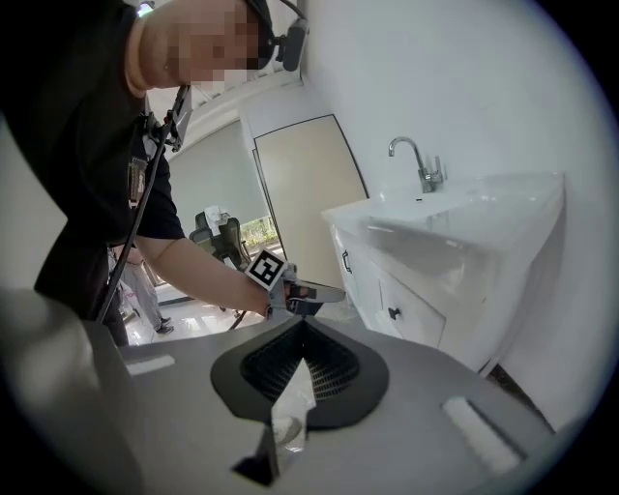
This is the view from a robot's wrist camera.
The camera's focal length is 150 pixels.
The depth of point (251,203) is 2.08 metres.
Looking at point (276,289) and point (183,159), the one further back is point (183,159).
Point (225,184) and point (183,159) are 1.10 metres apart.
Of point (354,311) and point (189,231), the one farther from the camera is point (189,231).
